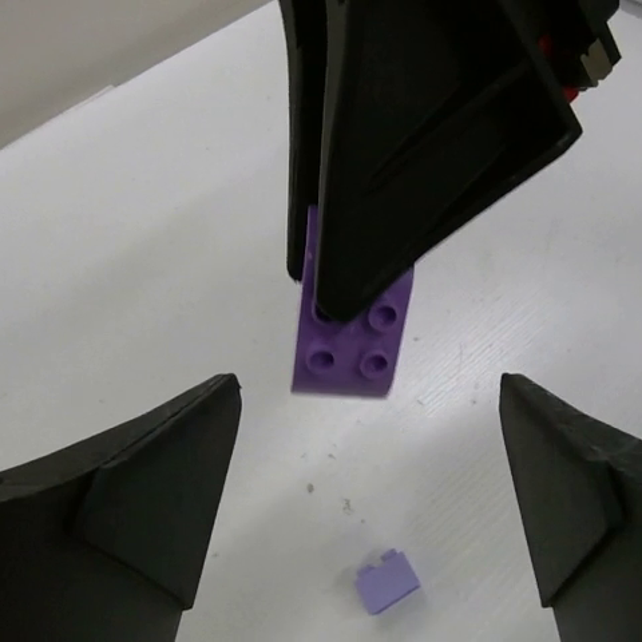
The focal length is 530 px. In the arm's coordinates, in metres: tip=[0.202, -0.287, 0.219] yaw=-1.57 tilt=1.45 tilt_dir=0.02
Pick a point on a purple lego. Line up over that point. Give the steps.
Purple lego: pixel (384, 585)
Where the gripper would land: (370, 401)
Offset right in the image ≈ -0.011 m (measured in the arm's xy plane; from this camera angle, the point appears right of the landing spot)
Offset up in the image ≈ -0.034 m
Image right, in the arm's axes = (cos(yaw), sin(yaw)) = (cos(-1.57), sin(-1.57)) = (0.001, -1.000)
Image up, in the arm's axes = (-sin(yaw), cos(yaw)) = (1.000, 0.001)
Move = offset right * image right + offset up * image up = -0.011 * (0.001, -1.000) + (-0.034) * (1.000, 0.001) = (-0.034, 0.011) m
Goal = tip + move = (0.202, -0.287) + (-0.034, 0.011) = (0.168, -0.276) m
Distance to move = sqrt((-0.034)^2 + 0.011^2) = 0.036 m
Lined up to begin with (within 0.02 m)? 0.036 >= 0.02, so no
